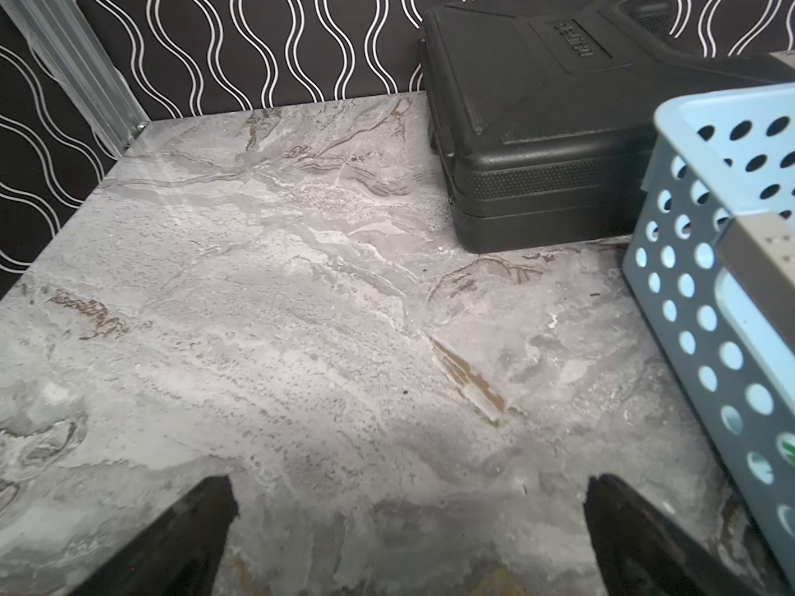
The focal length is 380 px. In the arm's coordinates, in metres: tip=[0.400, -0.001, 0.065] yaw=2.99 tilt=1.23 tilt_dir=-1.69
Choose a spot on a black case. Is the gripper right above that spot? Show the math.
Black case: pixel (550, 81)
Spot straight below the gripper: (427, 552)
Gap right in the picture ~ 0.077 m
Gap up in the picture ~ 0.196 m
Picture right, in the arm's axes = (cos(yaw), sin(yaw)) = (cos(2.99), sin(2.99)) = (-0.989, 0.151)
Picture up, in the arm's axes = (-sin(yaw), cos(yaw)) = (-0.151, -0.989)
Move = gap right * picture right + gap up * picture up = 0.077 * (-0.989, 0.151) + 0.196 * (-0.151, -0.989) = (-0.106, -0.182) m
New position = tip + move = (0.400, -0.001) + (-0.106, -0.182) = (0.294, -0.183) m
Length of the move = sqrt((-0.106)**2 + (-0.182)**2) = 0.211 m
Lined up (within 0.02 m)? 0.211 >= 0.02, so no
